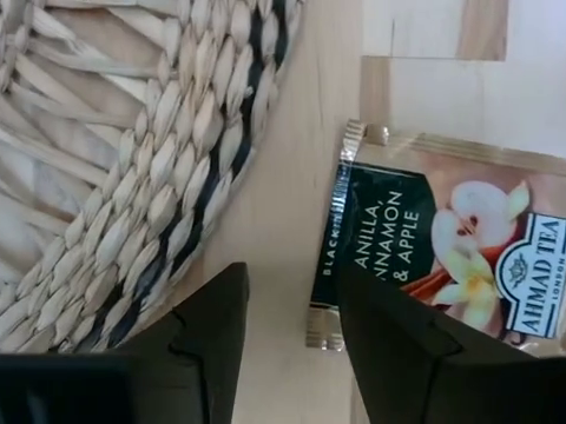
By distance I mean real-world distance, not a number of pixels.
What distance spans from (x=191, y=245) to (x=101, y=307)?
0.027 metres

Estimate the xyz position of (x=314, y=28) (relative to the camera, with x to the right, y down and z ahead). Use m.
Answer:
(0.007, -0.044, 0.092)

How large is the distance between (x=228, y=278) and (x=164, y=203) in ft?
0.078

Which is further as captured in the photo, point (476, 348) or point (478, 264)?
point (478, 264)

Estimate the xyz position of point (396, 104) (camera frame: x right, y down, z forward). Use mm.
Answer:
(29, -28, 101)

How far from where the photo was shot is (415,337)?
0.216 ft

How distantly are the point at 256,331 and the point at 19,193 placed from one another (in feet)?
0.224

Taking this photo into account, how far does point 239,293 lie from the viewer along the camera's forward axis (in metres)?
0.089

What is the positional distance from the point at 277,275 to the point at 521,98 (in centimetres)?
8.0

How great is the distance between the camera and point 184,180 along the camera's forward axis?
9.0cm

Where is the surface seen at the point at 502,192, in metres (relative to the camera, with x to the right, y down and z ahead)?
(0.058, -0.005, 0.104)

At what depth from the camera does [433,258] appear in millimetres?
104

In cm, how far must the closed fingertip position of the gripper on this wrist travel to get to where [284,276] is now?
0.9

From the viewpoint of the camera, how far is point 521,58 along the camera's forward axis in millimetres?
103

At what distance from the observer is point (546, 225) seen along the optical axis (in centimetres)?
10.6

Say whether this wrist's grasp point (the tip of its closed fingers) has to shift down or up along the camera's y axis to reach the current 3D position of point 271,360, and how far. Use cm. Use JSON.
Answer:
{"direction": "down", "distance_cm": 2.1}

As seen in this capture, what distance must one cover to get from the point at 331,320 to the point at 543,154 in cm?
7.2

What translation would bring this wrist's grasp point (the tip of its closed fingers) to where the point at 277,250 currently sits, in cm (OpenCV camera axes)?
(-0.4, -1.0, -0.9)

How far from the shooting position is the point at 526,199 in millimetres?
105

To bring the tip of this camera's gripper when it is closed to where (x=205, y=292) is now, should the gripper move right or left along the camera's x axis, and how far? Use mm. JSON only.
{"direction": "left", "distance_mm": 20}

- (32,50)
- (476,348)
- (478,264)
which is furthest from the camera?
(478,264)

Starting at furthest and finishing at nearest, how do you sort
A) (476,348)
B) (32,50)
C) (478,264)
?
(478,264) → (32,50) → (476,348)

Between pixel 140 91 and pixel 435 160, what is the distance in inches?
2.94

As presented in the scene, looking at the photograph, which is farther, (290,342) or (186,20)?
(290,342)

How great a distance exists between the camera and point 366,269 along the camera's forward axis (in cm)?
10.1

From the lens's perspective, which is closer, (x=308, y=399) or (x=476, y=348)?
(x=476, y=348)

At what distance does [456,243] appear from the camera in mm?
104
